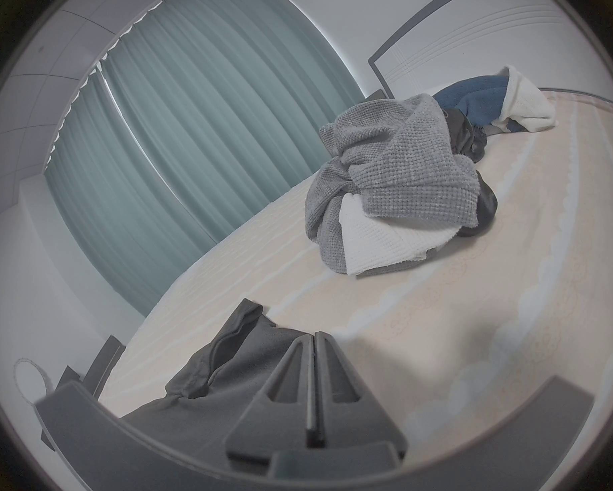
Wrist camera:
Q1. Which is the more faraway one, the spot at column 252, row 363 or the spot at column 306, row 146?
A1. The spot at column 306, row 146

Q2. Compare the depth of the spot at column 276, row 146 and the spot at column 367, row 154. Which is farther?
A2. The spot at column 276, row 146

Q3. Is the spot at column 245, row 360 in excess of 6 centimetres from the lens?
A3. Yes

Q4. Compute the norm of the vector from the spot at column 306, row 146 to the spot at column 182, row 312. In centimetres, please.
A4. 126.3 centimetres

